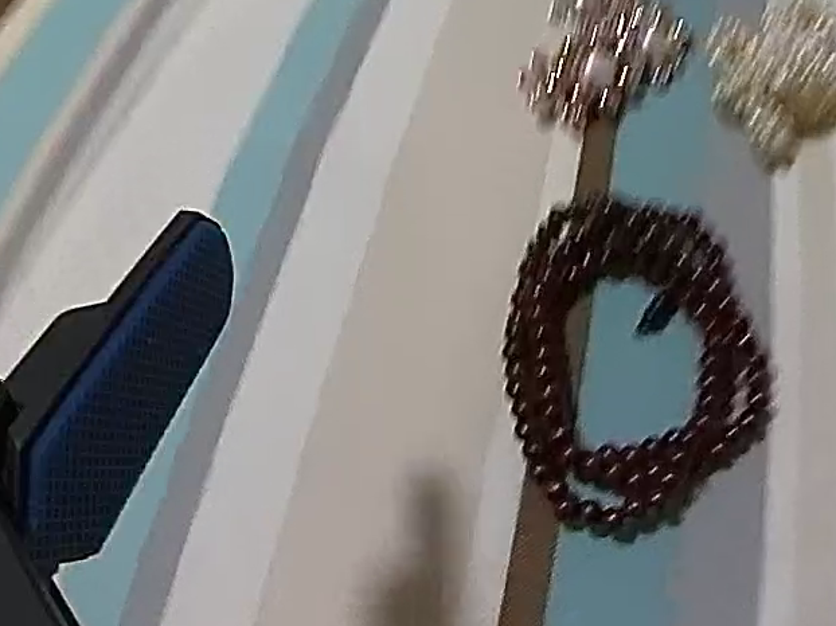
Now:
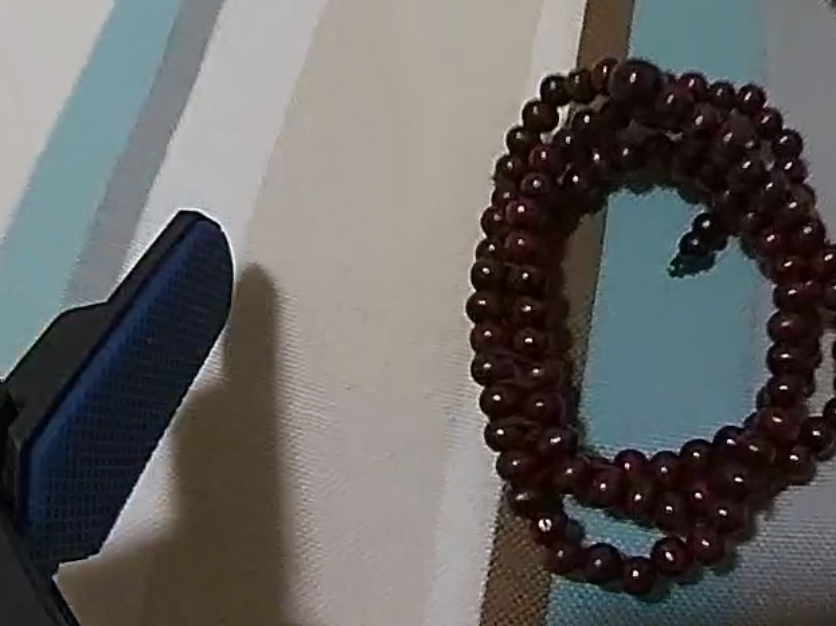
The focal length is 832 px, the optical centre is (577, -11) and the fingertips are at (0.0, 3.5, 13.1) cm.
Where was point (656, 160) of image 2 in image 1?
[628, 257]
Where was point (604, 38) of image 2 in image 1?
[592, 181]
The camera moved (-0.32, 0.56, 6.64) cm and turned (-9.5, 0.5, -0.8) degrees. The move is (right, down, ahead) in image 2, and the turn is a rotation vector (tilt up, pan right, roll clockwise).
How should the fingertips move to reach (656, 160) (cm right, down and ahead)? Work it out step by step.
Same point in image 1: (628, 257)
Lens distortion: too large to triangulate
Depth ≈ 12.8 cm
Right of the camera = (x - centre x) * depth / focal length = (656 - 577) * 12.8 / 832 = 1.2 cm
Down from the camera = (y - centre y) * depth / focal length = (160 - (-11)) * 12.8 / 832 = 2.6 cm
From the fingertips = (right, down, depth) - fingertips = (1.2, 2.6, 12.8) - (0.0, 3.5, 13.1) = (1.2, -0.9, -0.3) cm
Would closing now pinch that exact spot? yes
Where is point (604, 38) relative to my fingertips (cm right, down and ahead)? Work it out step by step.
Same point in image 1: (592, 181)
Lens distortion: small
Without the rotation = (592, 181) rotated by (9.5, -0.5, 0.8) degrees = (583, 40)
Parallax in x = 583 - 604 = -21 px
Pixels from centre = 583 - 577 = 6 px
Depth = (focal length * move right - pixels from centre * move ahead) / parallax = (832 * (-0.32) - 6 * 6.64) / (-21) = (-266.24 - 39.84) / (-21) = -306.08 / (-21) = 14.6 cm
Right of the camera = (x - centre x) * depth / focal length = (604 - 577) * 14.6 / 832 = 0.5 cm
Down from the camera = (y - centre y) * depth / focal length = (38 - (-11)) * 14.6 / 832 = 0.9 cm
From the fingertips = (right, down, depth) - fingertips = (0.5, 0.9, 14.6) - (0.0, 3.5, 13.1) = (0.5, -2.6, 1.5) cm
Would closing now pinch that exact spot? no
